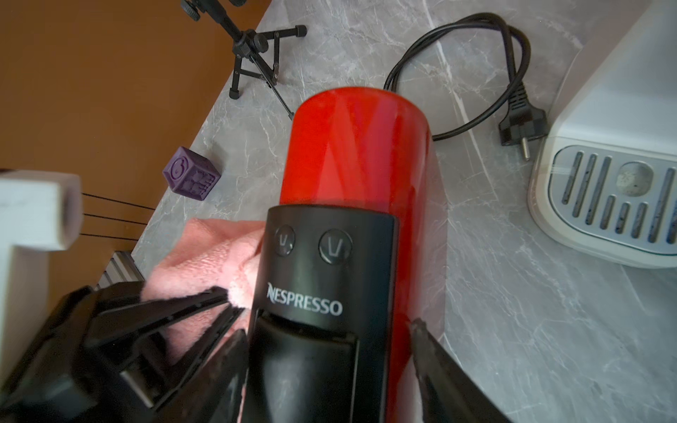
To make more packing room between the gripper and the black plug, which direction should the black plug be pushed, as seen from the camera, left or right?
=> Right
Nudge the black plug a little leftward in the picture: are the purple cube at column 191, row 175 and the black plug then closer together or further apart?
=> Closer together
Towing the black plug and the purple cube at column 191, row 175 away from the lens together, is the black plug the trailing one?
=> Yes
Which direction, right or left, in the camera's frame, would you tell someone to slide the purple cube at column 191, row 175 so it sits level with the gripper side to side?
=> Right
